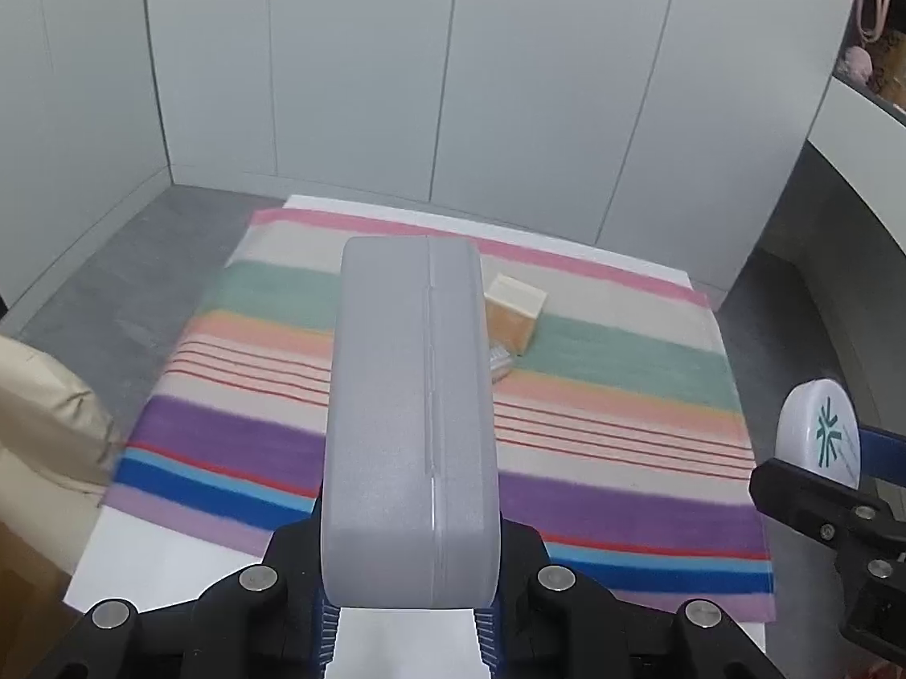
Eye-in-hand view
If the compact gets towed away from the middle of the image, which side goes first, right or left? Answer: right
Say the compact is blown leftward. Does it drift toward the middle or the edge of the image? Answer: the middle
